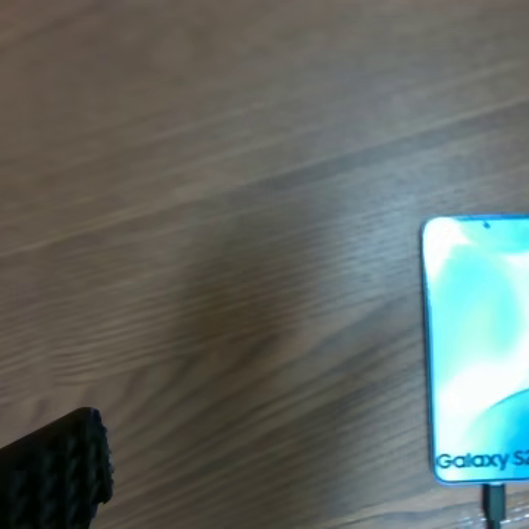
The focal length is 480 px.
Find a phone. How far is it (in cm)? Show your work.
Pixel: (485, 250)
Edges: (484, 214), (496, 480)
Apparent size = sqrt((496 - 484)^2 + (480 - 214)^2) = 266 px
Actual size: about 15.8 cm
Depth = focal length * actual size / apparent size = 480 * 15.8 / 266 = 28.5 cm
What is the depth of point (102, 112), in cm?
29.2
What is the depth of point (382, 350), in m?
0.29
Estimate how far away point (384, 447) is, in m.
0.29
